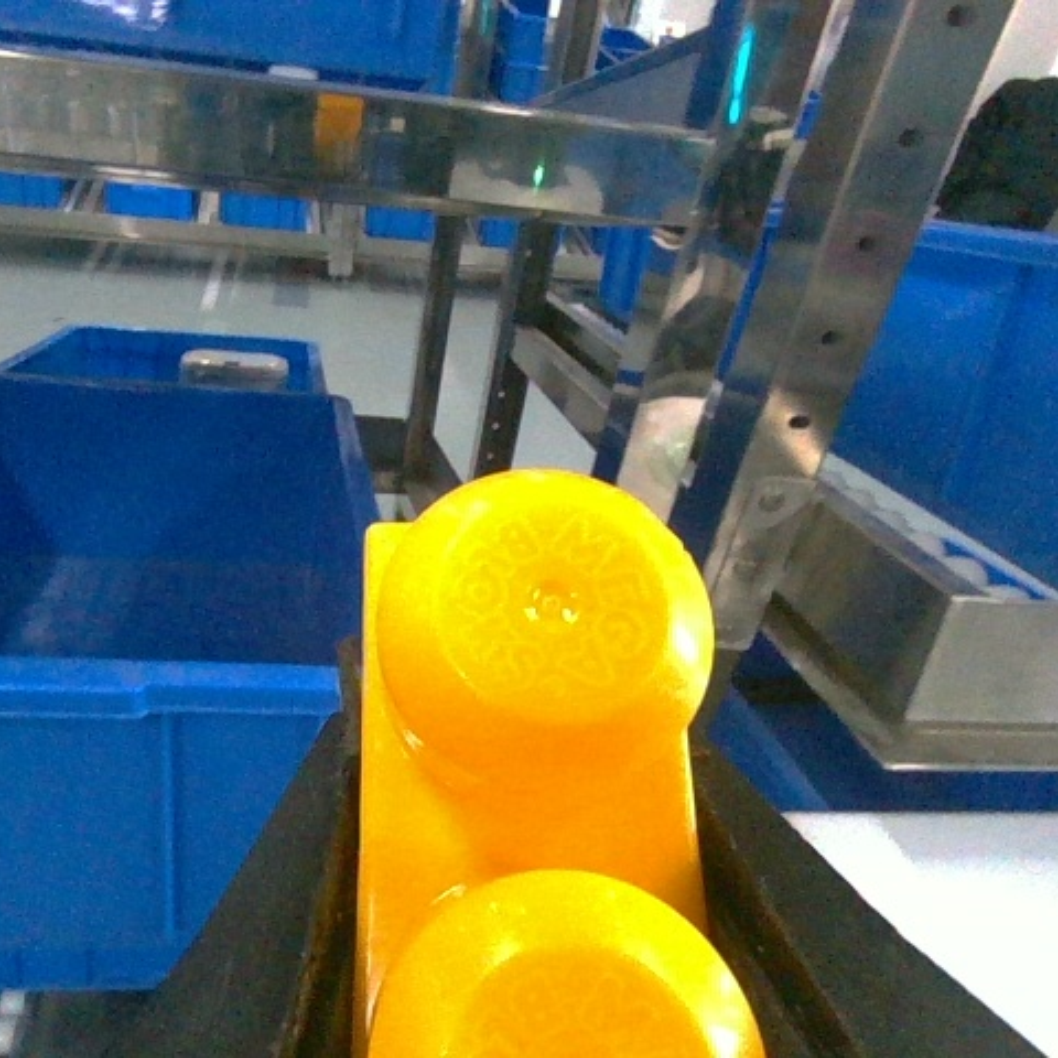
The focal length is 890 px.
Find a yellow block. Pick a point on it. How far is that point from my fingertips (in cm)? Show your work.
Where the fingertips would meet: at (498, 746), depth ~ 10.0 cm
Yellow block: at (538, 616), depth ~ 6.9 cm
Forward = object depth - fingertip depth = 6.9 - 10.0 = -3.1 cm
Right of the fingertips ~ 0.0 cm
Down from the fingertips ~ -1.7 cm
Straight-line distance = sqrt(forward**2 + right**2 + down**2) = sqrt((-3.1)**2 + 0.0**2 + (-1.7)**2) = 3.5 cm
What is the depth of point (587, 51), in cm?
92.2
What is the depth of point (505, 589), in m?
0.070
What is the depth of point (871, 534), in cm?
48.5
